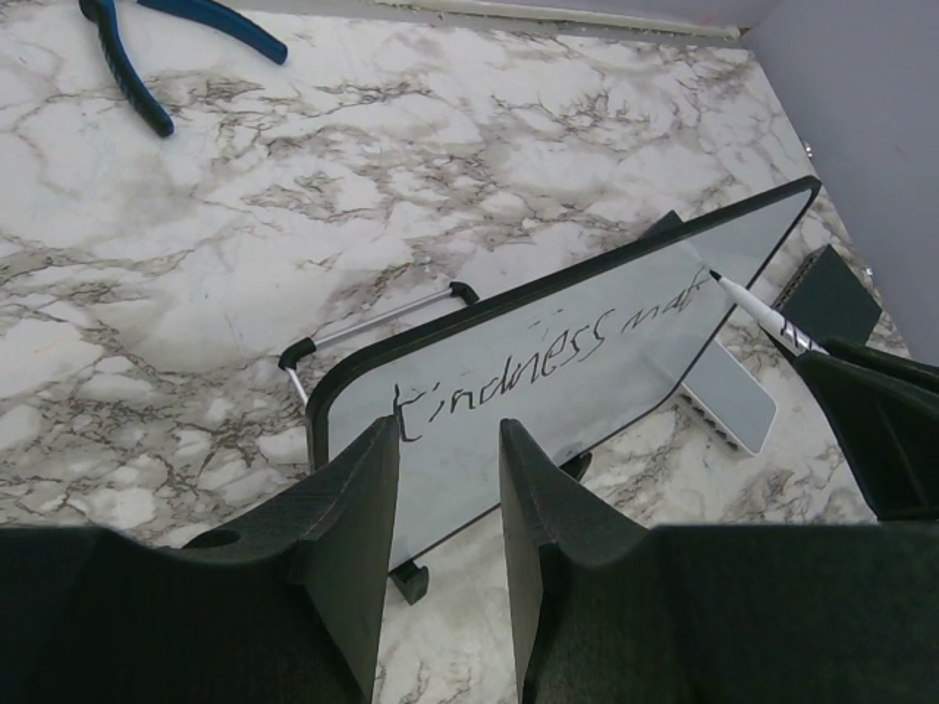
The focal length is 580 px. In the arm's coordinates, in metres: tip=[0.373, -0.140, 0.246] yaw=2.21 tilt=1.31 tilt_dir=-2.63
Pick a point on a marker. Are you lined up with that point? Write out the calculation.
Marker: at (771, 321)
Spot straight below the gripper: (304, 530)
Error right in the picture ≈ 0.184 m
Error up in the picture ≈ 0.086 m
Picture right, in the arm's axes = (cos(yaw), sin(yaw)) = (cos(2.21), sin(2.21)) = (-0.597, 0.803)
Picture up, in the arm's axes = (-sin(yaw), cos(yaw)) = (-0.803, -0.597)
Move = error right × picture right + error up × picture up = 0.184 × (-0.597, 0.803) + 0.086 × (-0.803, -0.597) = (-0.179, 0.096) m
New position = tip + move = (0.373, -0.140) + (-0.179, 0.096) = (0.194, -0.044) m
Distance to move = √((-0.179)² + 0.096²) = 0.203 m
Lined up (within 0.02 m)? 0.203 ≥ 0.02, so no
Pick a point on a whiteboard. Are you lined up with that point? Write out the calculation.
Whiteboard: at (578, 351)
Spot straight below the gripper: (304, 530)
Error right in the picture ≈ 0.090 m
Error up in the picture ≈ 0.066 m
Picture right, in the arm's axes = (cos(yaw), sin(yaw)) = (cos(2.21), sin(2.21)) = (-0.597, 0.803)
Picture up, in the arm's axes = (-sin(yaw), cos(yaw)) = (-0.803, -0.597)
Move = error right × picture right + error up × picture up = 0.090 × (-0.597, 0.803) + 0.066 × (-0.803, -0.597) = (-0.107, 0.033) m
New position = tip + move = (0.373, -0.140) + (-0.107, 0.033) = (0.266, -0.107) m
Distance to move = √((-0.107)² + 0.033²) = 0.112 m
Lined up (within 0.02 m)? 0.112 ≥ 0.02, so no
